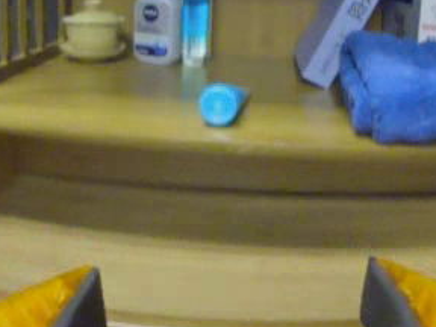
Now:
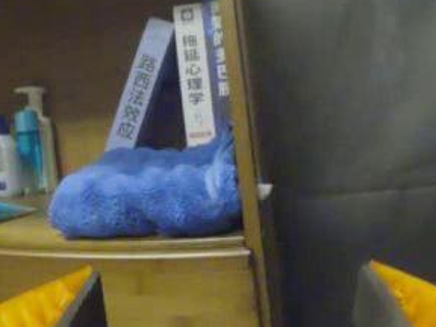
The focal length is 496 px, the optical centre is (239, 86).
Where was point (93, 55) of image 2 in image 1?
out of view
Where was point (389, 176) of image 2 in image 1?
out of view
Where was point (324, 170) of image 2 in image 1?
out of view
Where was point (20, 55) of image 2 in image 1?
out of view
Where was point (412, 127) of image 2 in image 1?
out of view
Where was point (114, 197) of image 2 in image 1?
out of view
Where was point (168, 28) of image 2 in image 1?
out of view
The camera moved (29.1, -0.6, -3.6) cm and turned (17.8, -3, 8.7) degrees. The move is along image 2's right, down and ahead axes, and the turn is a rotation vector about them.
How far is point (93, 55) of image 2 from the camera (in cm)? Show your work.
Match in image 1: out of view, so can't triangulate
Depth ≈ 76.5 cm
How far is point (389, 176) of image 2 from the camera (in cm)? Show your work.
Match in image 1: out of view, so can't triangulate
Depth ≈ 70.6 cm
